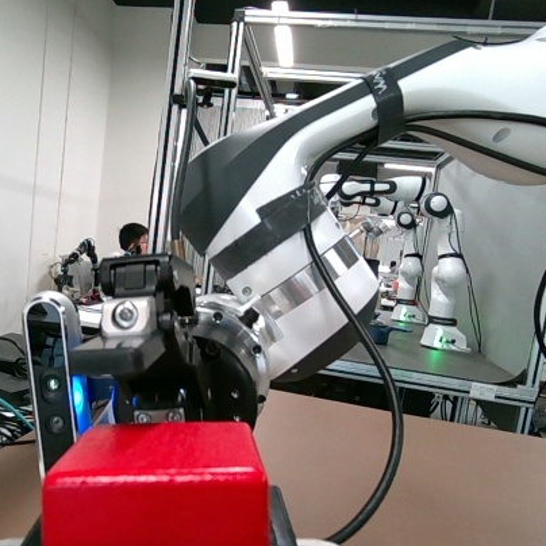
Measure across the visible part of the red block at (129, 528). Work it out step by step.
Physical size ≈ 4.9 cm
Edges: (42, 528), (268, 528)
Size in the image = 268 - 42 = 226 px
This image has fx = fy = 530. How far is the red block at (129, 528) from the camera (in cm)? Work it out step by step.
Distance from the camera = focal length × physical size / size in the image = 530 × 4.9 / 226 = 11.5 cm
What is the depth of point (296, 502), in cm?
77.2
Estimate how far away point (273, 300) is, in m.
0.41
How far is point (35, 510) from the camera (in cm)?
66.0
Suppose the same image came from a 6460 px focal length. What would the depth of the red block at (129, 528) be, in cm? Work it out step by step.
Distance from the camera = focal length × physical size / size in the image = 6460 × 4.9 / 226 = 140.1 cm
